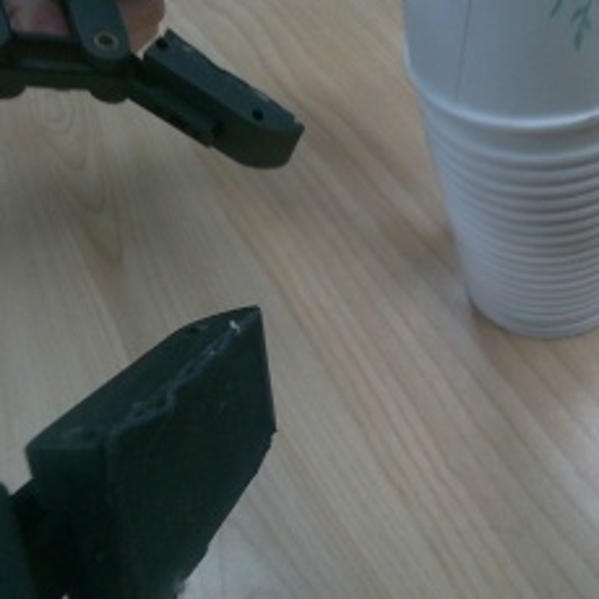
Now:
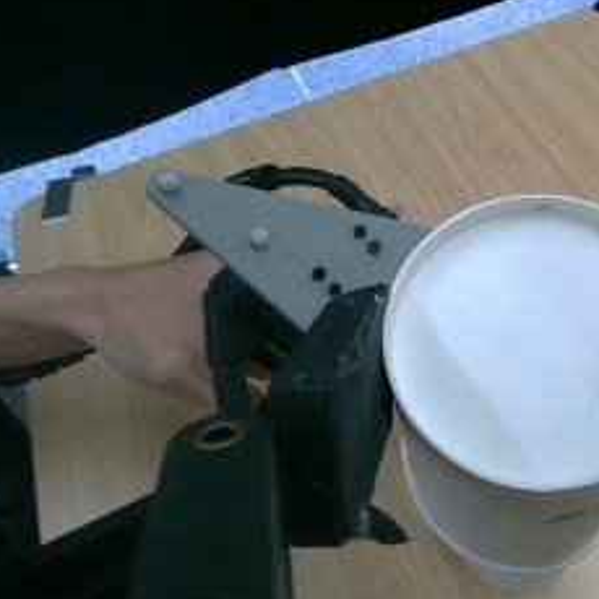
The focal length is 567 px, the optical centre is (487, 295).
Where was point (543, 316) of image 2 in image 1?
out of view
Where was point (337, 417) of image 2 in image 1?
on the gripper
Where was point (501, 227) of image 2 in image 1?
out of view
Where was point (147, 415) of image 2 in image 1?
[43, 230]
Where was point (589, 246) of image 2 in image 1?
out of view
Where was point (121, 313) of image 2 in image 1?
out of view
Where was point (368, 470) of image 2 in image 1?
on the gripper
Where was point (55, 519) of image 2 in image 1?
out of view
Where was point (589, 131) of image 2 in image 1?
out of view
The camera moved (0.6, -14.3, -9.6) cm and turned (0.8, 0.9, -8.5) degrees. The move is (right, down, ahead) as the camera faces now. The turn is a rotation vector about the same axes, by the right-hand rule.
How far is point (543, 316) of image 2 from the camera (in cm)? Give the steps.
Match in image 1: out of view, so can't triangulate
Depth by eye ≈ 9.2 cm
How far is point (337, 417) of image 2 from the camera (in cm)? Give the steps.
Match in image 1: it moves with the camera, so can't triangulate
Depth by eye ≈ 6.9 cm
